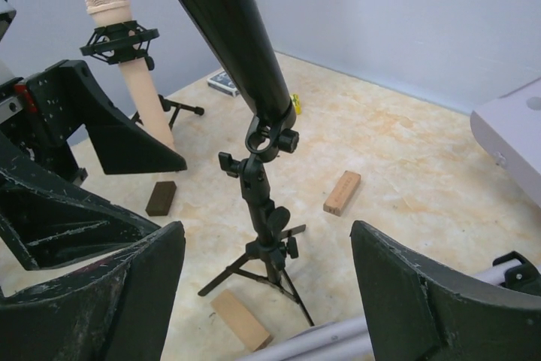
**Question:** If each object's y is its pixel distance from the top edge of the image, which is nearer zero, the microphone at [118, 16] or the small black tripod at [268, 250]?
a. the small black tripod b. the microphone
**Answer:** b.

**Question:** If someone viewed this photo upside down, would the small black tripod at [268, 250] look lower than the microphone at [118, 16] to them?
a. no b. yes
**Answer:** a.

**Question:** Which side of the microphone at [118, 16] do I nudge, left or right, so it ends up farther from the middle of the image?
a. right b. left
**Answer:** a.

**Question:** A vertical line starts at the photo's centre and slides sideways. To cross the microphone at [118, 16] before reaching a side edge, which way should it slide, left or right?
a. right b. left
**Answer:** b.

